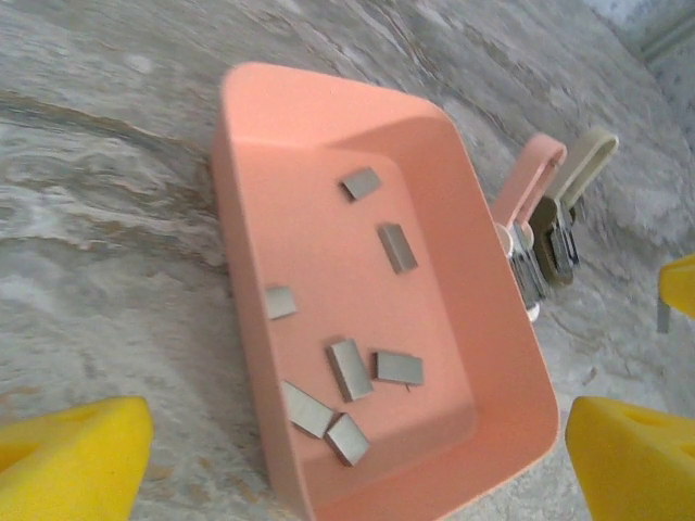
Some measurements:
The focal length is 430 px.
Give the depth of the point at x=236, y=364 relative to the camera.
Answer:
16.8 centimeters
What depth does the camera see the salmon-pink tray near x=251, y=163 at?
Answer:
20.4 centimeters
Camera distance of the point at x=241, y=166?
Answer:
20.0 centimeters
Of the two, the point at x=609, y=230 and the point at x=193, y=361, which is closest to the camera?
Answer:
The point at x=193, y=361
